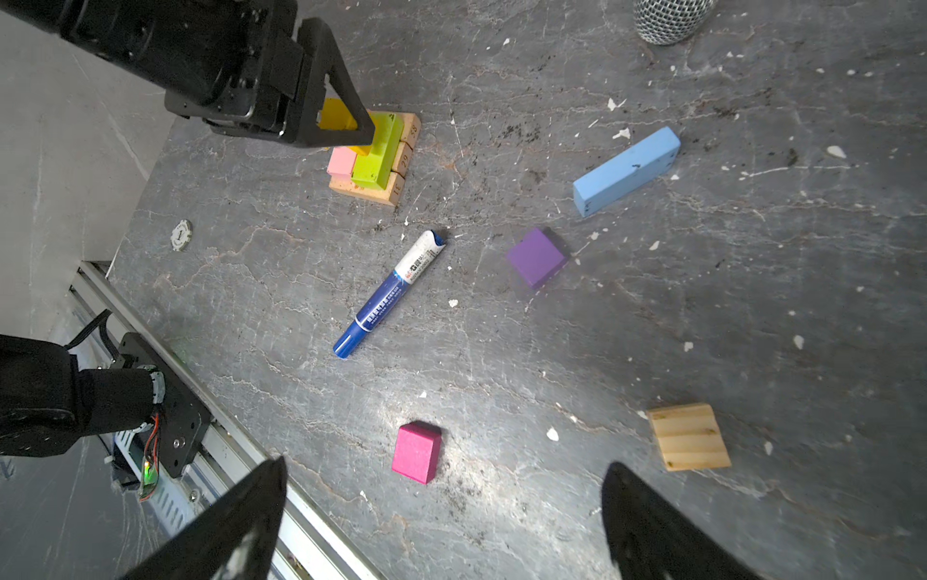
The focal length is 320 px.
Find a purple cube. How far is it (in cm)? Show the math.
Location: (536, 258)
Endpoints: (520, 242), (552, 276)
Apparent size = sqrt((552 - 520)^2 + (276 - 242)^2) = 47 px
Real size ≈ 3.1 cm
Depth = focal length * real size / apparent size = 320 * 3.1 / 47 = 21.1 cm
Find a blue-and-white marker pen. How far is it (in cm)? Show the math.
Location: (429, 244)
Endpoints: (336, 354), (437, 235)
Apparent size = sqrt((437 - 336)^2 + (354 - 235)^2) = 156 px
Real size ≈ 12.7 cm
Depth = focal length * real size / apparent size = 320 * 12.7 / 156 = 26.1 cm
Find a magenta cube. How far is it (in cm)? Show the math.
Location: (420, 440)
Endpoints: (395, 448), (438, 456)
Apparent size = sqrt((438 - 395)^2 + (456 - 448)^2) = 44 px
Real size ≈ 3.2 cm
Depth = focal length * real size / apparent size = 320 * 3.2 / 44 = 23.3 cm
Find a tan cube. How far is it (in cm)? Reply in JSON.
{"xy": [687, 431], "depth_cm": 17.7}
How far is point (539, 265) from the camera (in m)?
0.224
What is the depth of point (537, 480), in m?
0.214
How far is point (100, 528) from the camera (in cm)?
38.4
